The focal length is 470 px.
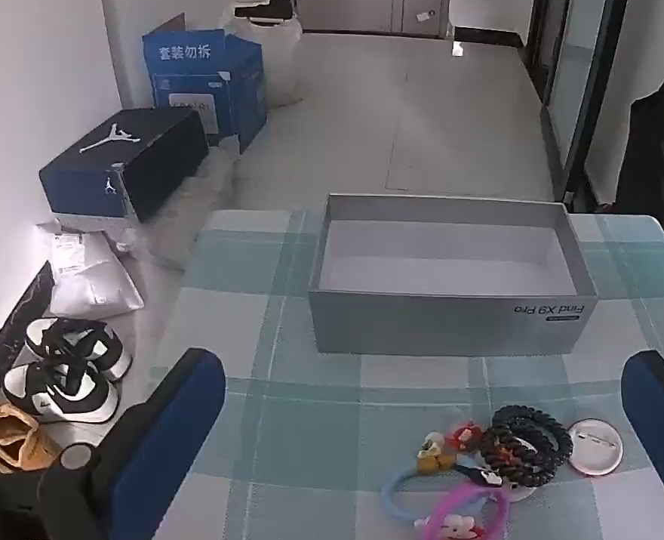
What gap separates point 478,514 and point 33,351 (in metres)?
0.880

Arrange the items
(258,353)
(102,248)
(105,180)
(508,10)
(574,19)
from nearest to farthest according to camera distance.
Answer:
(258,353), (105,180), (102,248), (574,19), (508,10)

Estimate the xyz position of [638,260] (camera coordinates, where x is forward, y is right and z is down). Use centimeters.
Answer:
(34.9, 27.0, -0.4)

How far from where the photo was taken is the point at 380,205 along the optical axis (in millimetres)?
338

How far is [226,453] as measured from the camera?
264 mm

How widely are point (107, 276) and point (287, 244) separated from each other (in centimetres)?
66.0

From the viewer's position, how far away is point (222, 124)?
4.135 feet

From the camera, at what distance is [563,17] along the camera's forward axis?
45.81 inches

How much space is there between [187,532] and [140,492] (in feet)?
0.640

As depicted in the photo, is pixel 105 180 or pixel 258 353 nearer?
pixel 258 353

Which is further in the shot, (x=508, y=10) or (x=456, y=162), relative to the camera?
(x=508, y=10)

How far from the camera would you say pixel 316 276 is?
11.51 inches

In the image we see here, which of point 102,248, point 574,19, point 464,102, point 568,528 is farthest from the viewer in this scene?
point 464,102

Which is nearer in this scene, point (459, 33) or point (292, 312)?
point (292, 312)

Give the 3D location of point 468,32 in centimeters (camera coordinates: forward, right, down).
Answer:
(206.1, 66.0, -120.0)

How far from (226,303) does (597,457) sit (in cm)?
27.9

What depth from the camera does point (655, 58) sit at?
2.152ft

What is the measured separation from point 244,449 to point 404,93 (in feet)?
5.173

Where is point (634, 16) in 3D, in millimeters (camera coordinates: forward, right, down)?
(722, 625, -538)

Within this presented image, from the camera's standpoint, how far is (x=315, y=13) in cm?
218.1

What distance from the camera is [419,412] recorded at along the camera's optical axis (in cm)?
27.8

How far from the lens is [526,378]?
0.286 m

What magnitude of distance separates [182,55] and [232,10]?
0.349 m
